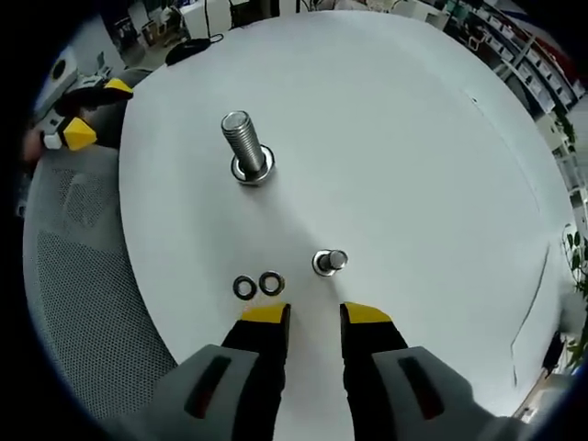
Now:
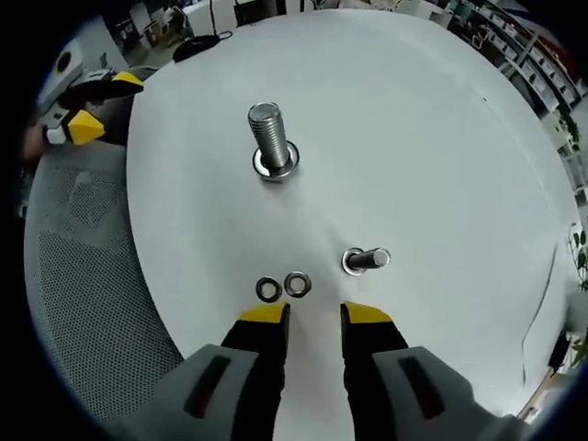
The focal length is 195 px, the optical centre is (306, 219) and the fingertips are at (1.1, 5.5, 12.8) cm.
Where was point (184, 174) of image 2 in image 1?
[171, 177]
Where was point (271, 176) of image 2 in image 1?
[248, 180]
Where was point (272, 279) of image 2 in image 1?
[248, 277]
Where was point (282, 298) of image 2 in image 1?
[257, 296]
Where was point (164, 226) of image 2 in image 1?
[153, 228]
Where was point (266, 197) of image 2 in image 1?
[244, 200]
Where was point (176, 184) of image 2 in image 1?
[164, 187]
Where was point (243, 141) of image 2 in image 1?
[223, 145]
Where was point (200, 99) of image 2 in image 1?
[188, 104]
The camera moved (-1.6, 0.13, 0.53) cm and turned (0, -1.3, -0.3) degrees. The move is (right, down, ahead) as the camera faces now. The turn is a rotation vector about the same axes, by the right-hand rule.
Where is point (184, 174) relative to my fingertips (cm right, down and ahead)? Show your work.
In image 1: (171, 177)
Lens distortion: too large to triangulate
Estimated depth ≈ 16.3 cm
Right of the camera ≈ -12.2 cm
Down from the camera ≈ -4.5 cm
From the fingertips = (right, down, depth) − fingertips = (-12.2, -4.5, 16.3) − (1.1, 5.5, 12.8) = (-13.3, -10.0, 3.5) cm
Between the fingers? no
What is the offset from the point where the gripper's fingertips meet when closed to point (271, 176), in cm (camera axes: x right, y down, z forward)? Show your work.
In image 1: (248, 180)
Lens distortion: too large to triangulate
Estimated depth ≈ 14.4 cm
Right of the camera = (x − centre x) × depth / focal length = (271 − 306) × 14.4 / 195 = -2.6 cm
Down from the camera = (y − centre y) × depth / focal length = (176 − 219) × 14.4 / 195 = -3.2 cm
From the fingertips = (right, down, depth) − fingertips = (-2.6, -3.2, 14.4) − (1.1, 5.5, 12.8) = (-3.7, -8.7, 1.6) cm
Between the fingers? no
